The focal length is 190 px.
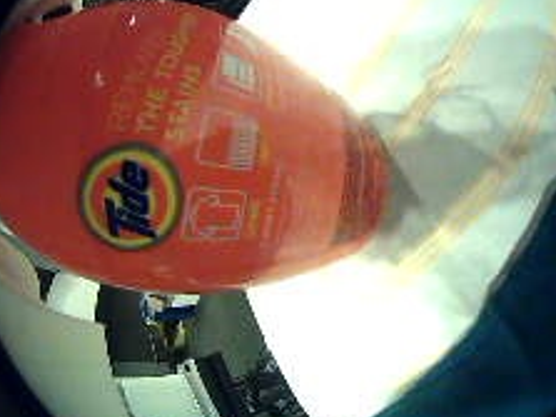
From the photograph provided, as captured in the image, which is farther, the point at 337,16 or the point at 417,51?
the point at 337,16

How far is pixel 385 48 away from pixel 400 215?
0.482 ft

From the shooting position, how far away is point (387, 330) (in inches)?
3.86

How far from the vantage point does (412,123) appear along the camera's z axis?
0.10 metres

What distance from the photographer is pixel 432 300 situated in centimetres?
8.0

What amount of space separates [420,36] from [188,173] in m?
0.19

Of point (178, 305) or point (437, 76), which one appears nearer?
point (437, 76)

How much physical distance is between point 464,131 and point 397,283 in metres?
0.10

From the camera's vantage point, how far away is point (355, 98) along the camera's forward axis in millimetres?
134

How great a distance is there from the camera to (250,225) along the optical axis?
0.158ft

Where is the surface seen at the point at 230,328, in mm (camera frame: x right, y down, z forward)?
(-348, 835, 1198)

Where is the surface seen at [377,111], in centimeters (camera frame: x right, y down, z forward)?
(7.5, -7.3, 11.7)

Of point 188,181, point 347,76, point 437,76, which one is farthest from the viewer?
point 347,76

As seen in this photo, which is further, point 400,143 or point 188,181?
point 400,143

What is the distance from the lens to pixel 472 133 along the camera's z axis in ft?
0.22

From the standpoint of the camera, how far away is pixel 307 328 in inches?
5.91

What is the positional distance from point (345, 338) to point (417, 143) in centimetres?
14.8

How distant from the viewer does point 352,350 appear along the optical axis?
0.12 metres

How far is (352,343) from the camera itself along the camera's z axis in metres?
0.12

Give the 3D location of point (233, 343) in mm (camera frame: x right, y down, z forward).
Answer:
(-338, 945, 1169)

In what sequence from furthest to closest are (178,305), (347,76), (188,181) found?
1. (178,305)
2. (347,76)
3. (188,181)

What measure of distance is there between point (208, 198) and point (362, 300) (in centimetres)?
12.4

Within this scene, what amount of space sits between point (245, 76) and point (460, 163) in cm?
11.7
